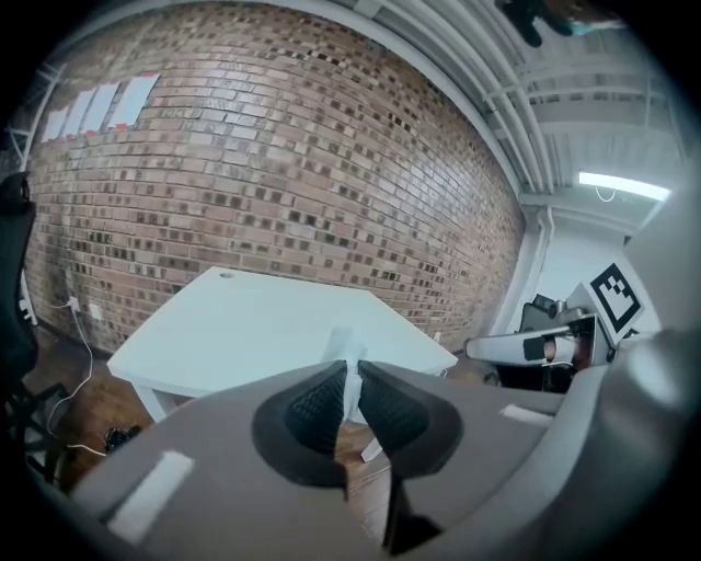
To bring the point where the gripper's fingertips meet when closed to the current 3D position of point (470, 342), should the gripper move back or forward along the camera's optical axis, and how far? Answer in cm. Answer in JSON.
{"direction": "forward", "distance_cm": 3.1}

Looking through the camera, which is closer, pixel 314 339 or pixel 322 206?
pixel 314 339

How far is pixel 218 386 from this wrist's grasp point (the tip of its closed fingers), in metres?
0.247

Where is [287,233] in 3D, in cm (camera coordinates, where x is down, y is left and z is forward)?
(-20.4, 28.1, 69.3)

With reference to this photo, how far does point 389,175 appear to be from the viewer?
0.801 m

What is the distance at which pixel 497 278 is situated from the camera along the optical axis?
1.853 m

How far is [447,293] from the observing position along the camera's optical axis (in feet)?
4.374

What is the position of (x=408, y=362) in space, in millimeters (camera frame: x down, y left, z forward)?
(210, -145, 381)

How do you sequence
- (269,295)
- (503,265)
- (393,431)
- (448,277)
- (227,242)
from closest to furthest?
(393,431), (269,295), (227,242), (448,277), (503,265)

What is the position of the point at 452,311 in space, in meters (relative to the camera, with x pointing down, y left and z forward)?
(0.321, -1.019, 1.477)

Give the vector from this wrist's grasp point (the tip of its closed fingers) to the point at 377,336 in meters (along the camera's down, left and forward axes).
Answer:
(0.116, -0.071, 0.359)

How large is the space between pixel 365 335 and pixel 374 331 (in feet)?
0.154

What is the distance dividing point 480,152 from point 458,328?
183.0 cm

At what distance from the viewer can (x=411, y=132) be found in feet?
2.508

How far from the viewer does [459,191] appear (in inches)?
41.77

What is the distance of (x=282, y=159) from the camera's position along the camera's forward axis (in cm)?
58.4

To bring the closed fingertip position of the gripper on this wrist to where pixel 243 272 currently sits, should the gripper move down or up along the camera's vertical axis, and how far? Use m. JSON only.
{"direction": "up", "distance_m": 0.085}

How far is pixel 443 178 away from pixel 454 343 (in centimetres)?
176.6

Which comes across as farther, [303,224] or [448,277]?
[448,277]

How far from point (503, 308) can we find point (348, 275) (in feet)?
10.167

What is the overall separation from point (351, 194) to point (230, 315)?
0.712 meters

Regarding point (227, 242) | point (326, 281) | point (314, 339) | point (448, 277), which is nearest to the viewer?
point (314, 339)

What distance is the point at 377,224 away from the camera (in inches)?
33.88

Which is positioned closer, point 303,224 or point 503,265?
point 303,224

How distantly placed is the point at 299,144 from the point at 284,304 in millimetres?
681

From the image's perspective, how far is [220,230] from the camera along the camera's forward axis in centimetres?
57.1

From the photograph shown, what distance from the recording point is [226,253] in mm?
607
